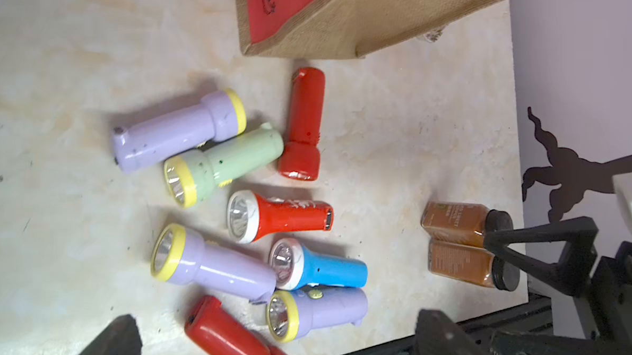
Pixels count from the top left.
How far into the scene is the pale green flashlight at (198,171), counting from the camera? I need it in millimeters. No need to be exact.
Answer: 316 mm
With the gripper opened to 45 mm, will the lilac flashlight at (176,131) fit between the fingers? Write 1 for yes and 0 for no.
Answer: 1
Can you estimate how long the lilac flashlight at (176,131) is? I need it in millimeters. No need to be exact.
Answer: 120 mm
